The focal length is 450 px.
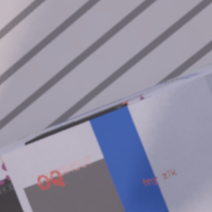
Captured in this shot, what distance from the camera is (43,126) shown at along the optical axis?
8.36 inches

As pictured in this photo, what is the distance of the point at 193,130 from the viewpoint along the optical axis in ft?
0.395

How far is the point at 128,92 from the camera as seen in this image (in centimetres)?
20.9

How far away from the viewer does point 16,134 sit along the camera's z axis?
214 mm

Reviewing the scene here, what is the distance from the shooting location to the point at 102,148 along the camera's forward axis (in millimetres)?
122

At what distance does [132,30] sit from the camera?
207 millimetres
